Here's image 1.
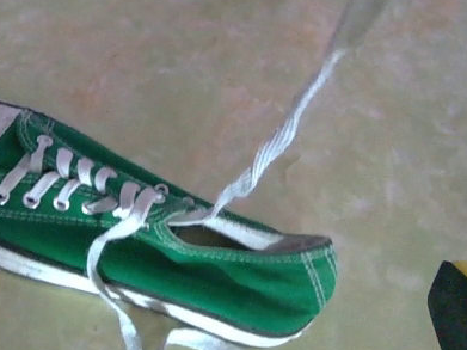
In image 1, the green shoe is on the left.
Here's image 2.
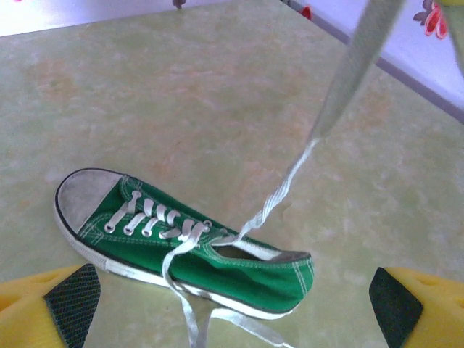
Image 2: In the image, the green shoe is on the left.
